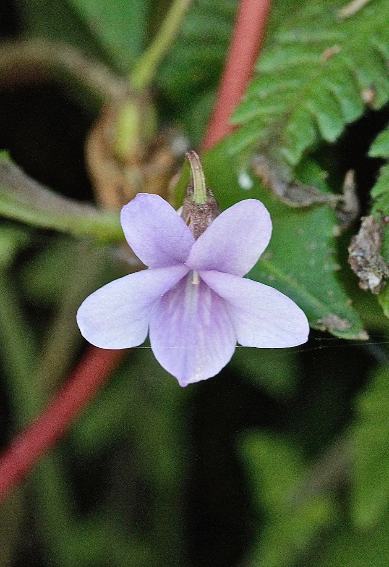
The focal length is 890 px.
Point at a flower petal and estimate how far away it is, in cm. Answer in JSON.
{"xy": [192, 332], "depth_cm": 7.1}
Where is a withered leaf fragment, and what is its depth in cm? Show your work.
Position in the image: (308, 191)
Edge pixels: (254, 171), (358, 210)
Span in pixels = √((358 - 254)² + (210 - 171)²) = 111 px
True span ≈ 1.0 cm
Depth = focal length × true span / span in pixels = 890 × 1.0 / 111 = 8.0 cm
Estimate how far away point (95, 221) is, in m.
0.099
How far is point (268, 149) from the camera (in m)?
0.084
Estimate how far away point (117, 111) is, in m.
0.111
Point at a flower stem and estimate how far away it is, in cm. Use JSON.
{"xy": [197, 178], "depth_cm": 6.9}
